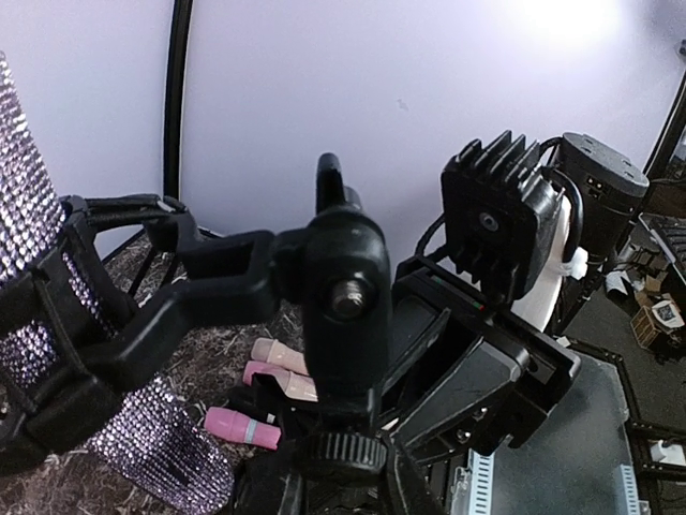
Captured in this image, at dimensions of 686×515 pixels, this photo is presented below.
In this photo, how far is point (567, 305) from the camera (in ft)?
0.639

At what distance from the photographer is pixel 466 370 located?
0.428ft

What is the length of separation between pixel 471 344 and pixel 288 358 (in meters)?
0.464

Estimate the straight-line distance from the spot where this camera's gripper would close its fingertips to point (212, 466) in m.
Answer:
0.065

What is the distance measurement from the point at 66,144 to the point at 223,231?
46.7 cm

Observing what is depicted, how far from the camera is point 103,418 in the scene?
0.175 feet

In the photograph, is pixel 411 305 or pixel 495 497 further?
pixel 495 497

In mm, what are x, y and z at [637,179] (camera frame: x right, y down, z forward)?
(157, -41, 143)

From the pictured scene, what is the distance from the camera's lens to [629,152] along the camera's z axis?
529 millimetres

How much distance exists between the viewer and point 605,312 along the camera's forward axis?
242.2 centimetres

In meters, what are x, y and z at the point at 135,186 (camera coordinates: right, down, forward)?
(-0.457, -0.167, 0.752)

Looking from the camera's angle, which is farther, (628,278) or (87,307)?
(628,278)

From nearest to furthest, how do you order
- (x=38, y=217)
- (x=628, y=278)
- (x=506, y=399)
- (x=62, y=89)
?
(x=38, y=217) < (x=506, y=399) < (x=62, y=89) < (x=628, y=278)

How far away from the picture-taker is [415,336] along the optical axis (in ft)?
0.477

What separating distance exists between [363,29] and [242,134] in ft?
1.128

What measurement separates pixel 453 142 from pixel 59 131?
71.2 centimetres

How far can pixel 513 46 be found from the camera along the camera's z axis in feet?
1.685

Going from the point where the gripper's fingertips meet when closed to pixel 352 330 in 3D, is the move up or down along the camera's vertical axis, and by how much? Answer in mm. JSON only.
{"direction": "up", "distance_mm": 41}

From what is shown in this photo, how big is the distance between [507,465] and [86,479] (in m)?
0.648

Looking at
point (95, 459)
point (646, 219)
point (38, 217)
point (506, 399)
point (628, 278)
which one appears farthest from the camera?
point (628, 278)

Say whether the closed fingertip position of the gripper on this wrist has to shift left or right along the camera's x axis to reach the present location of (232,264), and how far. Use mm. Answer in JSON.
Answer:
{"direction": "left", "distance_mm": 24}

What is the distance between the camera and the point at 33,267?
56 millimetres

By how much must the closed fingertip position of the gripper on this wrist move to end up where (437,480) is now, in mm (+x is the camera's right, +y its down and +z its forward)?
(156, 283, 384)

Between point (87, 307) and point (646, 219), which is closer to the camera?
point (87, 307)

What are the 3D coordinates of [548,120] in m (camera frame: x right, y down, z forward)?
(0.390, -0.252, 0.561)

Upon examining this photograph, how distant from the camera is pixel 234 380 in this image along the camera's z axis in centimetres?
55.3

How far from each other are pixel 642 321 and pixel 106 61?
3.516 meters
